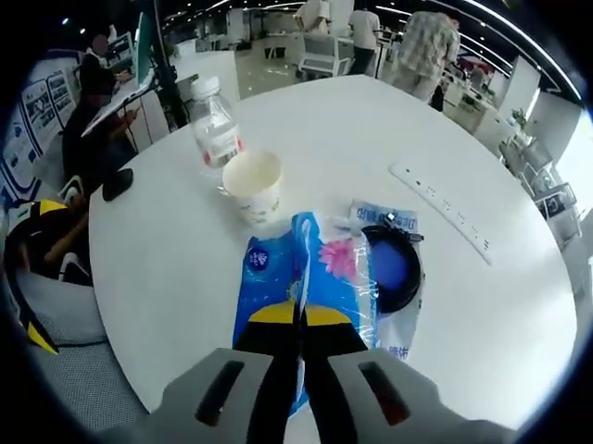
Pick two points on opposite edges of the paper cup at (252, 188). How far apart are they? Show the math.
Physical size ≈ 5.8 cm
Endpoints: (224, 188), (279, 188)
Size in the image = 279 − 224 = 55 px
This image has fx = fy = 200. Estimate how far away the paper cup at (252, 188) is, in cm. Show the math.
Distance = focal length × physical size / size in the image = 200 × 5.8 / 55 = 21.1 cm
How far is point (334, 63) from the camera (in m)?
1.671
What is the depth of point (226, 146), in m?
0.215
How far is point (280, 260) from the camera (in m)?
0.143
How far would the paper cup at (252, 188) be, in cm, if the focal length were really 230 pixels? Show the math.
Distance = focal length × physical size / size in the image = 230 × 5.8 / 55 = 24.3 cm
